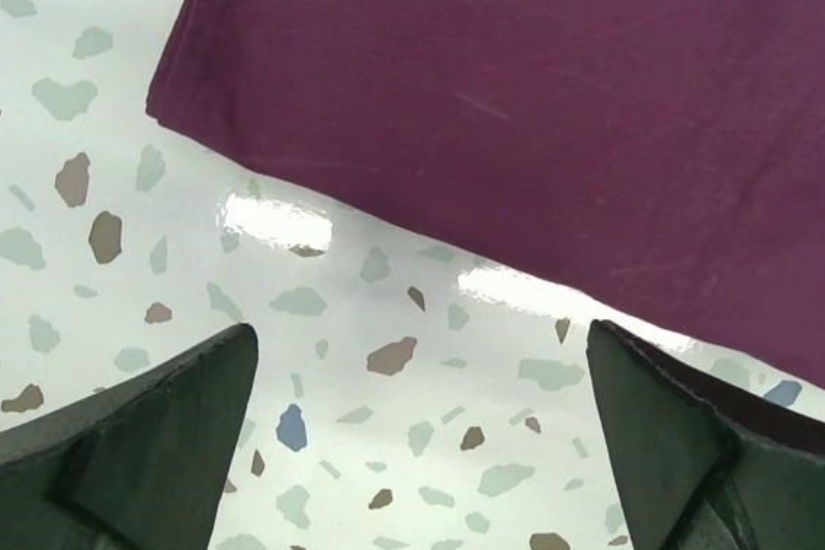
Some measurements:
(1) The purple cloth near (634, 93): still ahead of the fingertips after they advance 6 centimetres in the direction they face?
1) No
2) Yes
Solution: 2) Yes
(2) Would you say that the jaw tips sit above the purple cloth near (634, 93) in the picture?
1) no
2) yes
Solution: 1) no
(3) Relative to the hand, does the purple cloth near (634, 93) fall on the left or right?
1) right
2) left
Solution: 1) right
